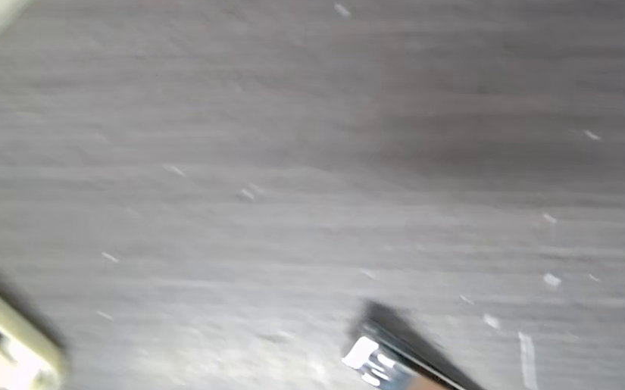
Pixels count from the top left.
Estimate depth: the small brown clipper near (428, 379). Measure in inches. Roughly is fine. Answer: 6 inches
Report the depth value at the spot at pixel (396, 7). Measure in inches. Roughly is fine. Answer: 6 inches
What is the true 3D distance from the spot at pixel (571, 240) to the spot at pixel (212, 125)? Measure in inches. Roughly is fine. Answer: 4 inches
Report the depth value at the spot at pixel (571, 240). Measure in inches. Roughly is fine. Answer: 6 inches
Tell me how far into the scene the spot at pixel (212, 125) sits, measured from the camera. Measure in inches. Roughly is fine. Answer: 6 inches
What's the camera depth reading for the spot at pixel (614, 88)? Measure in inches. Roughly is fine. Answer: 5 inches
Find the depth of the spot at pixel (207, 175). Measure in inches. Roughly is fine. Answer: 7 inches
